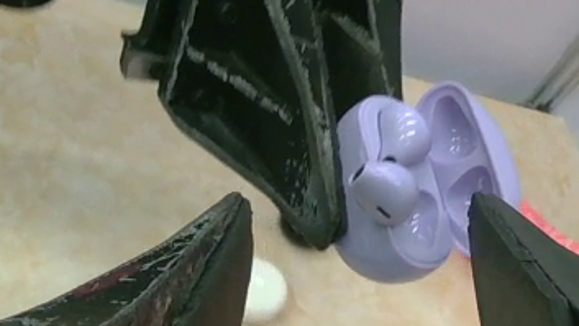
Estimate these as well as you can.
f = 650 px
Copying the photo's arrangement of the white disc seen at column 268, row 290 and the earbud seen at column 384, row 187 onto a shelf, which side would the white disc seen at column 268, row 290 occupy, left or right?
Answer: Left.
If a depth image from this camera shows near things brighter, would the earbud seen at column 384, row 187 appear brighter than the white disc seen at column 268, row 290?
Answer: Yes.
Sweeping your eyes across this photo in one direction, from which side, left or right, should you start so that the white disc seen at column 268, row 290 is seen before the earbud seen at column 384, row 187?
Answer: Left.
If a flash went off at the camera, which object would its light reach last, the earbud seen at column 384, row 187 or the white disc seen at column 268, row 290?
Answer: The white disc.
